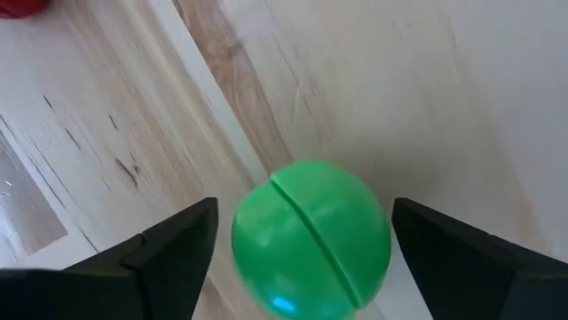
Distance between end-effector fingertips and the green ball near (310,240)? (in inches)

~1.1 in

